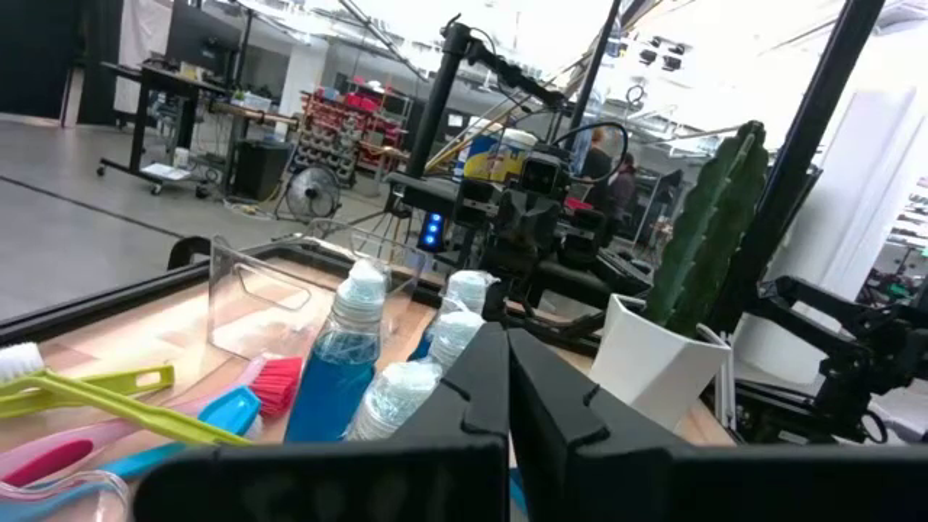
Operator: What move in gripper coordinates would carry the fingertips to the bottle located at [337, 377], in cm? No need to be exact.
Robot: Shift 9 cm left, 11 cm down and 15 cm forward.
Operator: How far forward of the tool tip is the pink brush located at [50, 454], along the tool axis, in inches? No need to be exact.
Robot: Approximately 5 in.
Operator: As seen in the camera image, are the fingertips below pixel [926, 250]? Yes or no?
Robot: Yes.
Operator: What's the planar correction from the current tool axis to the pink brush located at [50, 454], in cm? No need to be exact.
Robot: Move 26 cm left and 14 cm down.
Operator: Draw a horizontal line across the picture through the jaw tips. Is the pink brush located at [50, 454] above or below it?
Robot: The pink brush located at [50, 454] appears below the jaw tips in the picture.
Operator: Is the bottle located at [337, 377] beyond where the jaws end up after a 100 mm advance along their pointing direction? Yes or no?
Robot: yes
